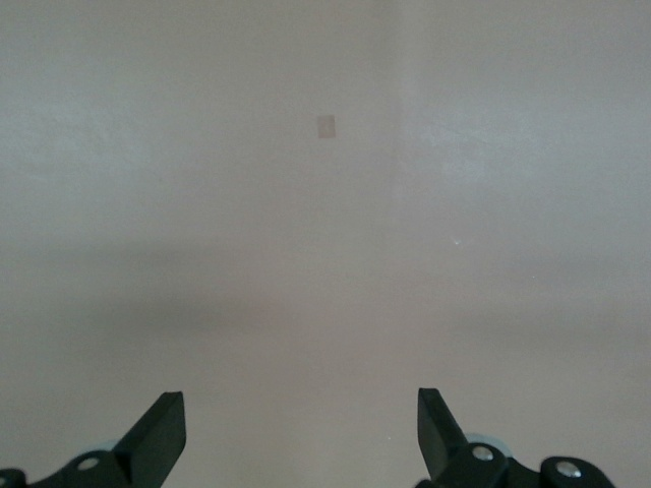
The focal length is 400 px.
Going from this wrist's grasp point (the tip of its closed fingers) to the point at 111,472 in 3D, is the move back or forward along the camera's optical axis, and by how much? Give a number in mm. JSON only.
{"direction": "back", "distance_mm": 64}

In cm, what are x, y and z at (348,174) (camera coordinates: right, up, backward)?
(2.7, 10.1, -54.0)

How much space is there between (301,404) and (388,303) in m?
0.201

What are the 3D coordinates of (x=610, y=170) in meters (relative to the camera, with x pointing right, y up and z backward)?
(0.396, 0.110, -0.548)

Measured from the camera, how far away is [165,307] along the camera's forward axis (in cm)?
56.1

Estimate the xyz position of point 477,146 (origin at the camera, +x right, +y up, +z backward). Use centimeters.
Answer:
(20.4, 13.9, -53.8)

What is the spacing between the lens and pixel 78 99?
510mm

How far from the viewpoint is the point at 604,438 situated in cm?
61.5

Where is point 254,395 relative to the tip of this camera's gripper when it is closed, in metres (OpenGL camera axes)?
(-0.100, -0.158, -0.423)

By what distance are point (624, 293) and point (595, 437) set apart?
235 millimetres

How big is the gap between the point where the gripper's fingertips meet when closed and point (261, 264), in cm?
40.3

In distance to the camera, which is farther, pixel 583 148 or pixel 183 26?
pixel 583 148

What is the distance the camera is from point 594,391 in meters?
0.602

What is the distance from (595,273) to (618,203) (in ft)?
0.344

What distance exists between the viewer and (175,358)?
0.573m

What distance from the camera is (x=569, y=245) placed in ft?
1.850

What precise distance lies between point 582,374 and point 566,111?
1.283 feet

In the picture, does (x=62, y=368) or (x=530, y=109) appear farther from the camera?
(x=62, y=368)

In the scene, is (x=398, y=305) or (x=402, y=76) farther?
(x=398, y=305)

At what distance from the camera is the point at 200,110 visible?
20.43 inches

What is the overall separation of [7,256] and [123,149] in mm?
221

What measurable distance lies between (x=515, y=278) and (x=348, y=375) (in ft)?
0.928

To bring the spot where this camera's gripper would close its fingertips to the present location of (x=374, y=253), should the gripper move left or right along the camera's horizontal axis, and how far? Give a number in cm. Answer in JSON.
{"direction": "right", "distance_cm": 7.6}

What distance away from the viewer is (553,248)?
564 millimetres

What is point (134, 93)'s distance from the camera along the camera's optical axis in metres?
0.512
